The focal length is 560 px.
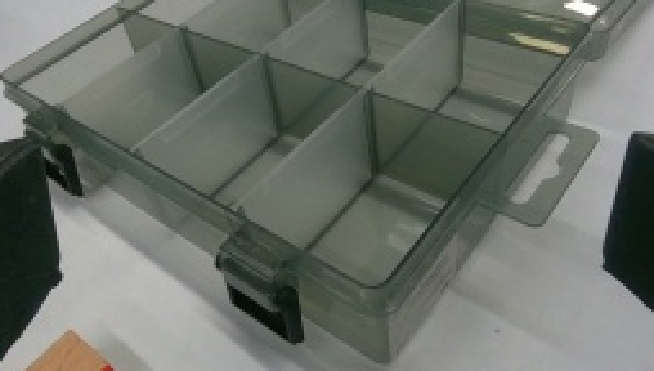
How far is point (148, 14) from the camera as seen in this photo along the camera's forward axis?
26.7cm

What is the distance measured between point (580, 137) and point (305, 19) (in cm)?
11.2

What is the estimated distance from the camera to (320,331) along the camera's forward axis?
17.3 cm

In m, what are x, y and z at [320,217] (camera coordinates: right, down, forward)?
(-0.003, 0.011, 0.193)

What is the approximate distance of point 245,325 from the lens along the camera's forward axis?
0.582ft

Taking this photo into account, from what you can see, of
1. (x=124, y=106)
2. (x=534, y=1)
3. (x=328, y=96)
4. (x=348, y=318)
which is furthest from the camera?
(x=534, y=1)

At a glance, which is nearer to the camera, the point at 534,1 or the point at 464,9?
the point at 464,9

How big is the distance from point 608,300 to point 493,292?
0.105ft

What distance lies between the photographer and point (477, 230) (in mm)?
174

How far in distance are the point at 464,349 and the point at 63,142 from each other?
0.160m

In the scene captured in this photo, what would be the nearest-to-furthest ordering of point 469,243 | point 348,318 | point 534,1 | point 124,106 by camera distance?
point 348,318
point 469,243
point 124,106
point 534,1

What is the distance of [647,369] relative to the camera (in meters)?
0.154

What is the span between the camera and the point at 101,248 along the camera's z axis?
0.681 feet

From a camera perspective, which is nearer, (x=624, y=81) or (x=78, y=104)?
(x=78, y=104)

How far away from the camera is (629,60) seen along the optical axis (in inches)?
9.55

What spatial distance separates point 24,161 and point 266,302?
9.0cm

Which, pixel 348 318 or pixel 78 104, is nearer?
pixel 348 318

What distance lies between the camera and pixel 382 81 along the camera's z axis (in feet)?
0.628

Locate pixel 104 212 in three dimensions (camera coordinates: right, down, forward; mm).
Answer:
(-90, 11, 220)

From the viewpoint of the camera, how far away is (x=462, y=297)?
175 mm

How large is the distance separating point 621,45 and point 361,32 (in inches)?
4.46

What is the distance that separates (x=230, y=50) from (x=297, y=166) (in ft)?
0.244

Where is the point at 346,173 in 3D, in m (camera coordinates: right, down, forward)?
(0.006, -0.004, 0.195)
